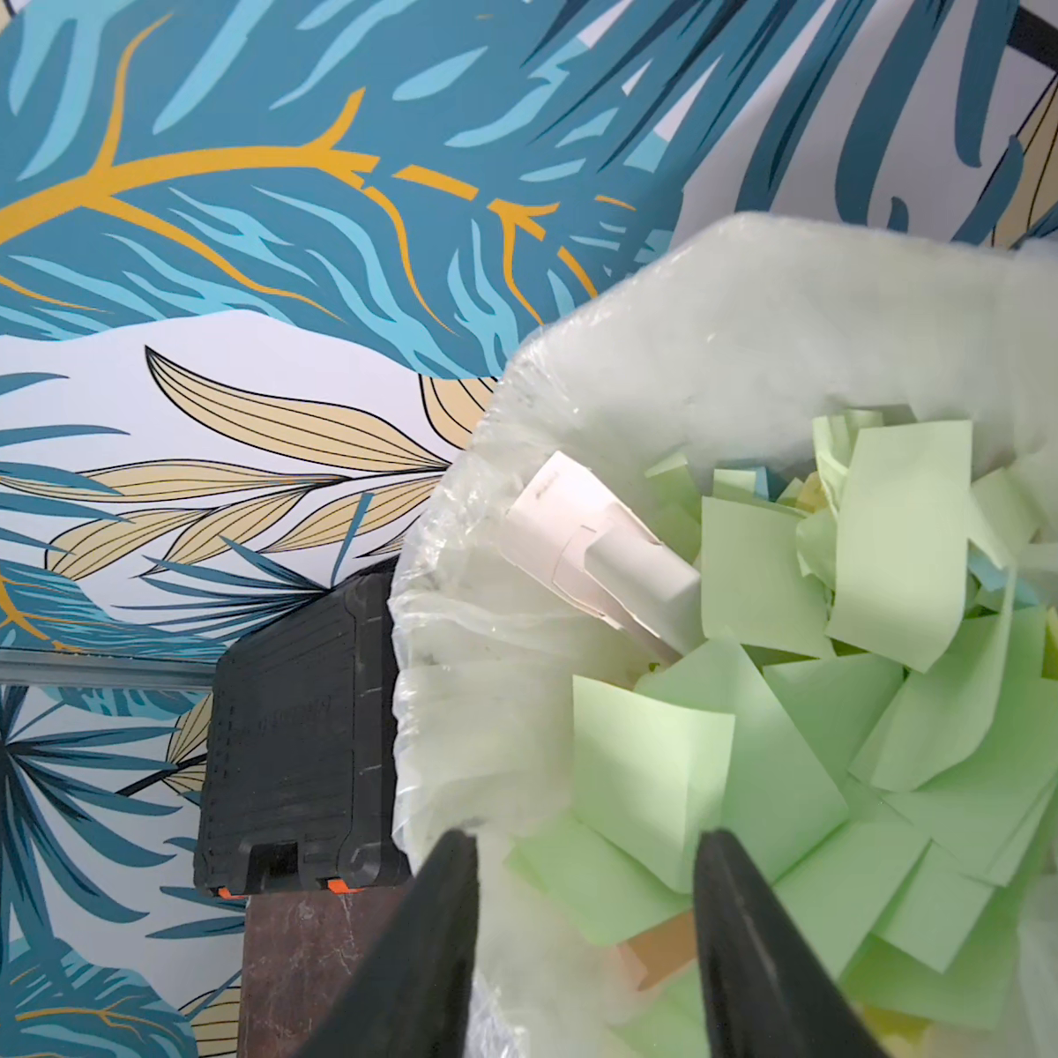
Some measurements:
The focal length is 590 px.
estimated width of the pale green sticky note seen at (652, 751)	5.4 cm.
